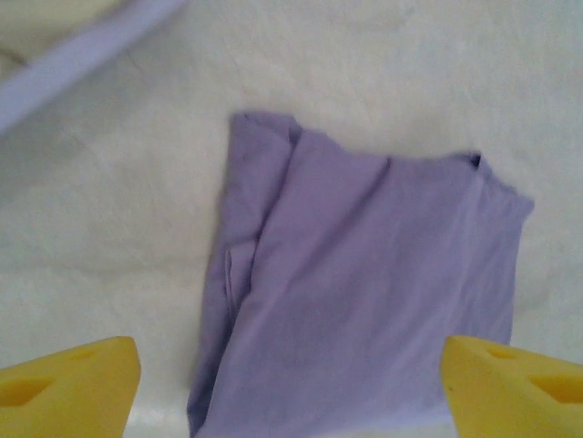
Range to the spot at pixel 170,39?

Seen from the camera, the spot at pixel 170,39 lies at a depth of 8.1 inches.

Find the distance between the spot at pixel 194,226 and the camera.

The depth at the spot at pixel 194,226 is 8.8 inches.

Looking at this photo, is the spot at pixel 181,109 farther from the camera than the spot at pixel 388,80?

no

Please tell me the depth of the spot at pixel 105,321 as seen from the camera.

The image puts the spot at pixel 105,321 at a depth of 8.3 inches.

